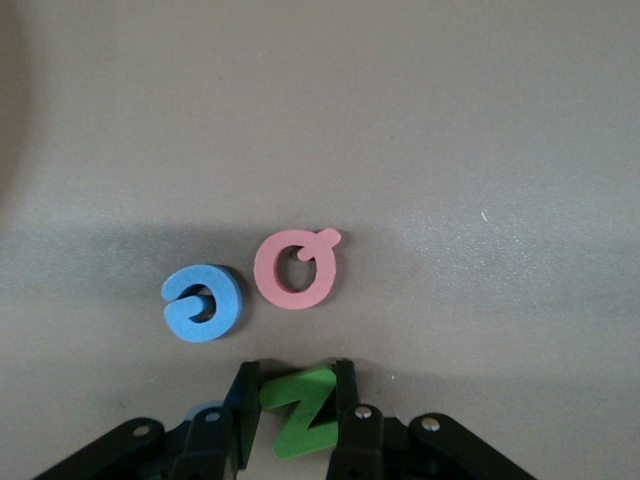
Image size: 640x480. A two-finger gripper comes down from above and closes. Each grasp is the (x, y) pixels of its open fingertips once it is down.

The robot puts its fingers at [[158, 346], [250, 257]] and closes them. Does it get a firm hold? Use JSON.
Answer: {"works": false, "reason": "blocked"}

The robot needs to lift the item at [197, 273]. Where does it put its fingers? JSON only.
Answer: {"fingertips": [[185, 240], [223, 364]]}

